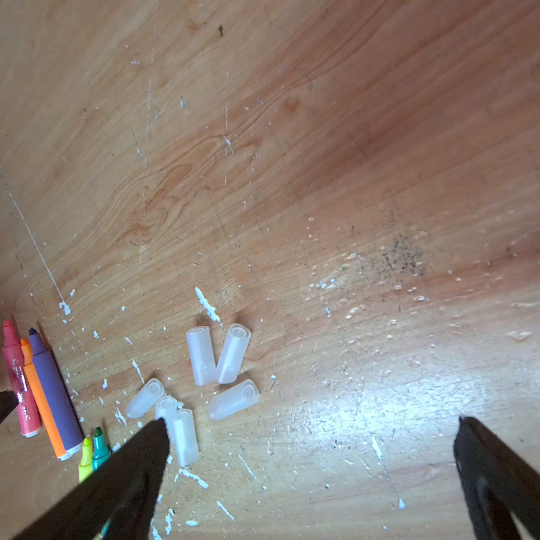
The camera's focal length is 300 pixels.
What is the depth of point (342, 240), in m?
0.170
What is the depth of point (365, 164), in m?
0.159
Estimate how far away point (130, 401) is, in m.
0.270
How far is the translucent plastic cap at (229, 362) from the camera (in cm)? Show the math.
Real size ~ 3.9 cm
Opposite edges: (223, 384), (242, 325)
Apparent size = sqrt((242 - 223)**2 + (384 - 325)**2) = 62 px
Depth = focal length * real size / apparent size = 300 * 3.9 / 62 = 18.9 cm
